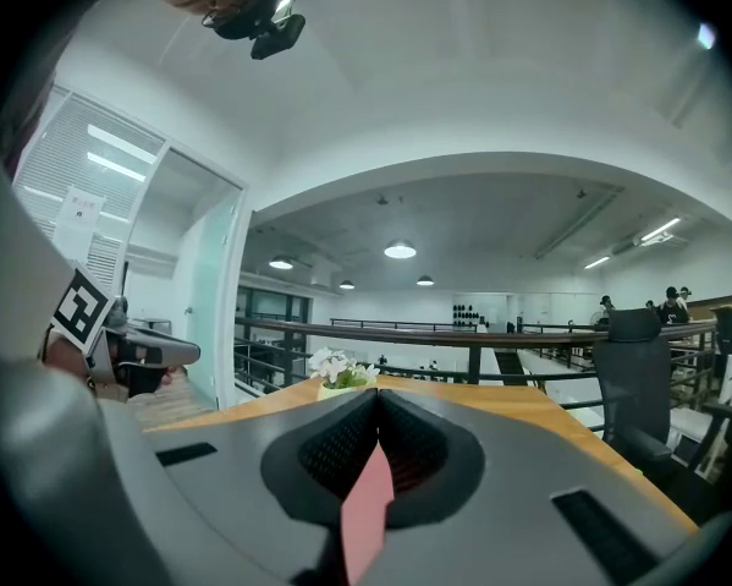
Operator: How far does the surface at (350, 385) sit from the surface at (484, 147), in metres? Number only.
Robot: 1.58
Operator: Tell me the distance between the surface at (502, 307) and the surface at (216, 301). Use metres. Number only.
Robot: 6.54
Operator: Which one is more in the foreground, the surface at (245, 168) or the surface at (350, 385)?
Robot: surface at (350, 385)
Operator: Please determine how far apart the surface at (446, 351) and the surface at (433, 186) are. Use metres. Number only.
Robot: 4.13
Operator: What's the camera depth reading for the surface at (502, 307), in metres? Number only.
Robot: 4.82
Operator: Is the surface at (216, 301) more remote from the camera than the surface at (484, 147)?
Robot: yep
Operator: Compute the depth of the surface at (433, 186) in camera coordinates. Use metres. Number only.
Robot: 2.61
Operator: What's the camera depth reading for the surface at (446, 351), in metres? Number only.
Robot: 4.71
